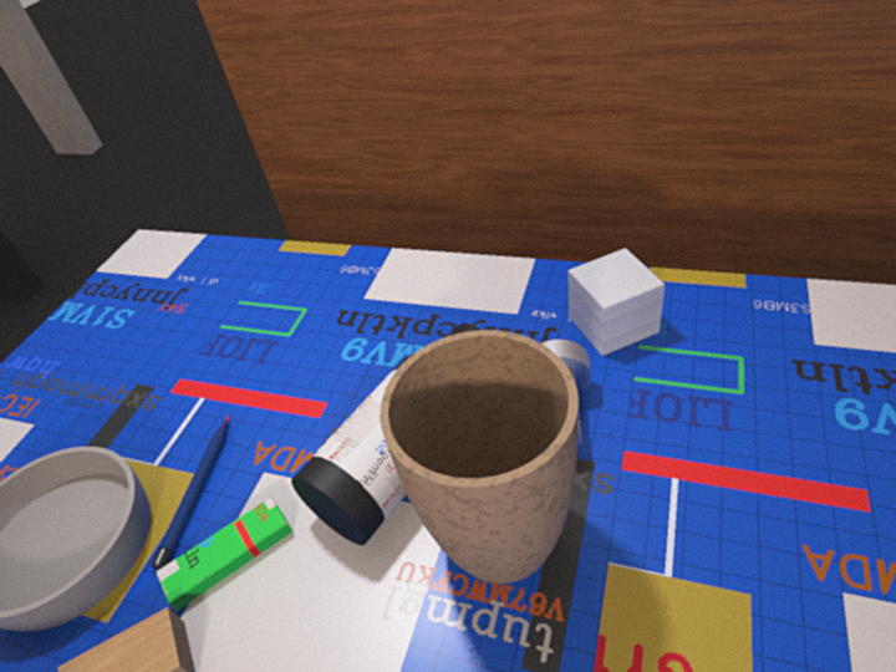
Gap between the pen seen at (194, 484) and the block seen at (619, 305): 0.237m
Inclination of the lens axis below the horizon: 44 degrees
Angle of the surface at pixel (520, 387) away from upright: 2 degrees
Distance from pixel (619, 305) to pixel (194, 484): 0.274m
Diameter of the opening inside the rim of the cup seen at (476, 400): 0.073m
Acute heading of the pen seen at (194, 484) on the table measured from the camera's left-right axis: 82 degrees
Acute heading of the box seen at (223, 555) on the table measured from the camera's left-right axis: 36 degrees
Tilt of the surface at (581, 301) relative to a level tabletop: 90 degrees
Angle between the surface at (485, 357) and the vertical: 0 degrees
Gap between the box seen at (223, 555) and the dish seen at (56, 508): 0.021m
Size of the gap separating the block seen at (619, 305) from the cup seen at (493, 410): 0.101m
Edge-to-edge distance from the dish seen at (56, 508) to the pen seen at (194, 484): 0.012m
